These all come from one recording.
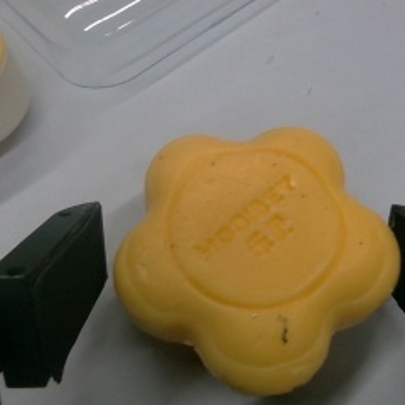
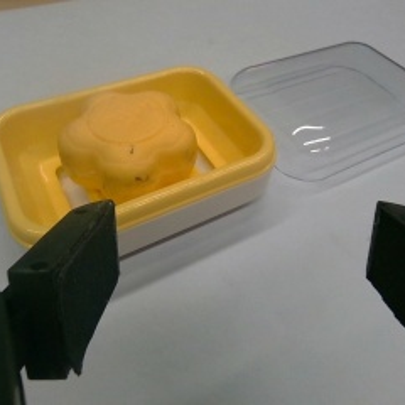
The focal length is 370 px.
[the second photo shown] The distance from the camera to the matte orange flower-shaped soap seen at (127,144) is 6 inches.
